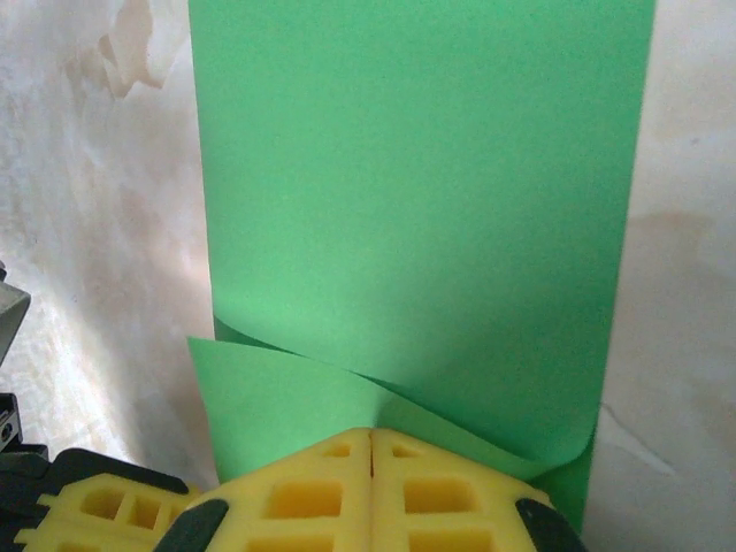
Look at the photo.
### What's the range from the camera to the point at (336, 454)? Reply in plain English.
Maybe 8.1 cm.

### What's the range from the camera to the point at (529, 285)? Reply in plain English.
Maybe 6.8 cm.

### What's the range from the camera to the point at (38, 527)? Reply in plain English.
Maybe 11.4 cm.

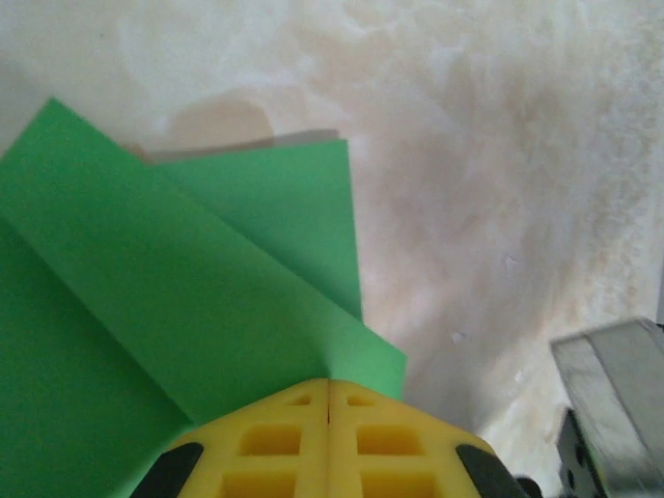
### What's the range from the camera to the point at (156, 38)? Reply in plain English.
Maybe 7.8 cm.

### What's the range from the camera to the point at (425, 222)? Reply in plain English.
Maybe 14.6 cm.

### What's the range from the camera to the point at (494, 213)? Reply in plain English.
Maybe 18.0 cm.

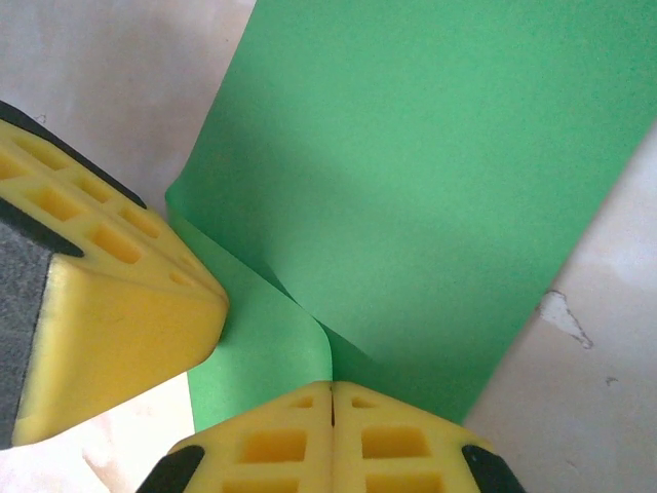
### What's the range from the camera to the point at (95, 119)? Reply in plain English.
Maybe 13.7 cm.

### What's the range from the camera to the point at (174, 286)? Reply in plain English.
Maybe 8.0 cm.

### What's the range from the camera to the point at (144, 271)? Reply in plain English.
Maybe 7.5 cm.

